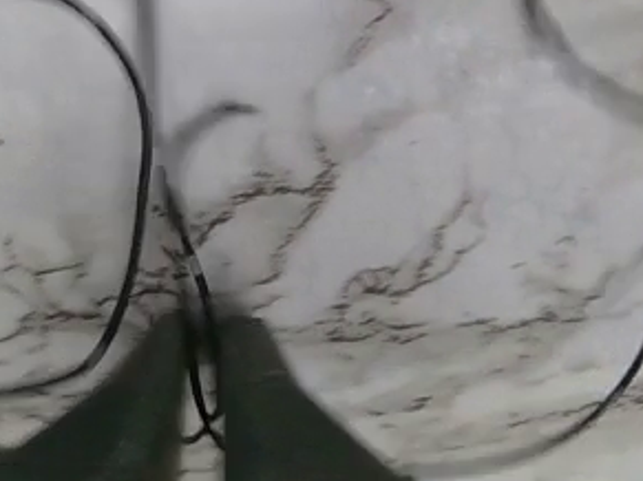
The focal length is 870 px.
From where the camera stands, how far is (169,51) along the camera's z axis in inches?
5.00

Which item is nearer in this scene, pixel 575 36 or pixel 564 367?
pixel 575 36

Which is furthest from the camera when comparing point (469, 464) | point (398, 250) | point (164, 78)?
point (469, 464)

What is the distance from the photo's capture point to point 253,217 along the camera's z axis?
0.467 feet

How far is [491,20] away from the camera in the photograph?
133 mm

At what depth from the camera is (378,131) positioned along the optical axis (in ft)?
0.454

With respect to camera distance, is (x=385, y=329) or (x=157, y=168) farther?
(x=385, y=329)

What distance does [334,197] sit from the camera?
14.3cm

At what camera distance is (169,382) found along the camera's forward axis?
11.1 cm

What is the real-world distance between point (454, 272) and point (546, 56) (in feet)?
0.130

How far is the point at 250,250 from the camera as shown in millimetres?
145

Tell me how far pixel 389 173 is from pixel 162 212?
0.123ft

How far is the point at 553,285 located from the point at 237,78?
0.069 m

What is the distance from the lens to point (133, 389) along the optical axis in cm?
10.3

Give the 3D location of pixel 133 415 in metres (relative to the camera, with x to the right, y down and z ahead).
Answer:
(-0.021, 0.020, 0.095)

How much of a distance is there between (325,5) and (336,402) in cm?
7.4

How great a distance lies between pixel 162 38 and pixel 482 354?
0.082 meters

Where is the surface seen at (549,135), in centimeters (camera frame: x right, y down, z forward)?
(3.7, -1.7, 14.3)

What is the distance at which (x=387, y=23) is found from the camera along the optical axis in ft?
0.427

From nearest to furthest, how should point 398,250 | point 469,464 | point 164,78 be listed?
point 164,78 → point 398,250 → point 469,464

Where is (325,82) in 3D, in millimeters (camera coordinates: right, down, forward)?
(0, -24, 133)

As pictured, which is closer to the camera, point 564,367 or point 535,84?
point 535,84
